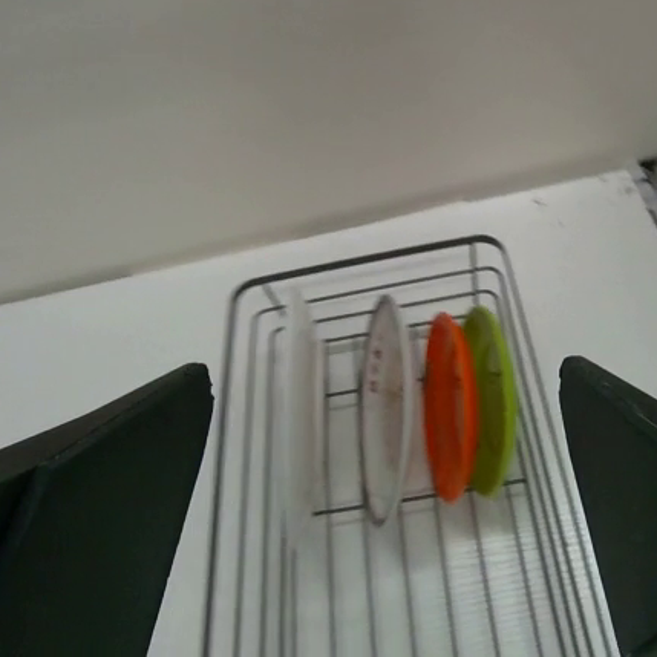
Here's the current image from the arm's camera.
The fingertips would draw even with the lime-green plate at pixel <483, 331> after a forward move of 19.9 cm.
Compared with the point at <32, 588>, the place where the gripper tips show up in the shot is higher.
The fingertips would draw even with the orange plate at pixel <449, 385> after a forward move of 17.1 cm.
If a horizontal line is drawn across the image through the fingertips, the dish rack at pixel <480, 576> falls below it.
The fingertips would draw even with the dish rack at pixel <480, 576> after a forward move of 5.3 cm.
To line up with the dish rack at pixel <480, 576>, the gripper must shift right.
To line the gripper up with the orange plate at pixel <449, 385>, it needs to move 4.0 cm right.
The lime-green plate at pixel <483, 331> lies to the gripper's right.
